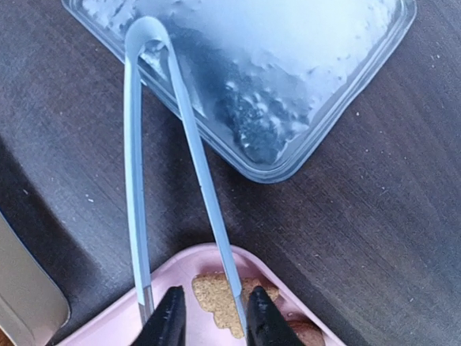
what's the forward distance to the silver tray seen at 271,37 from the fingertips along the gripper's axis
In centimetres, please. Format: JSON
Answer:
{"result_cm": 9.6}
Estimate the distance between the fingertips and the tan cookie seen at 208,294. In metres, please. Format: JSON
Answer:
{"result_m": 0.043}
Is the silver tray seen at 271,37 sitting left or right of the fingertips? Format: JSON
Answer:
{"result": "right"}
